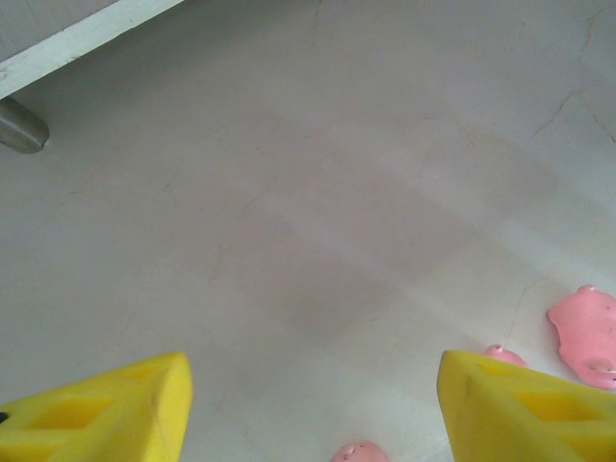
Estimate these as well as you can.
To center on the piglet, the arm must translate right.
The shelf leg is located 0.203 meters from the end effector's fingertips.
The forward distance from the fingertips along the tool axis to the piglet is 0.065 meters.
